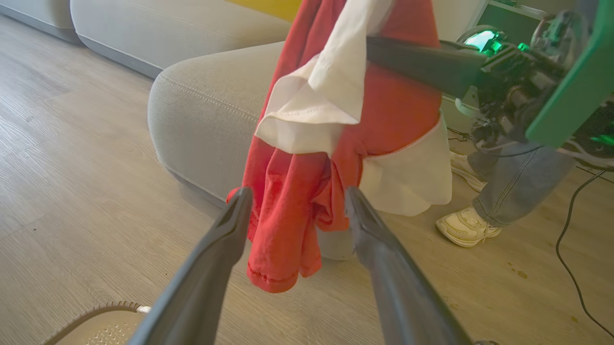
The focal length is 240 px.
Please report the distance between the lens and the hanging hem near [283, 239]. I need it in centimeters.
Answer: Approximately 20.5 centimeters.
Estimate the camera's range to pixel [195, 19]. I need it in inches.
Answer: Roughly 36.1 inches.
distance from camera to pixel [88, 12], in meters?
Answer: Pixel [88, 12] sits about 1.070 meters away.
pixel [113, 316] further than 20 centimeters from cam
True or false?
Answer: True.
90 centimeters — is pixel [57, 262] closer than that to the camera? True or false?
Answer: True.
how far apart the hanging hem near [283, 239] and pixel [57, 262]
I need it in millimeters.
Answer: Estimated: 582 millimeters.
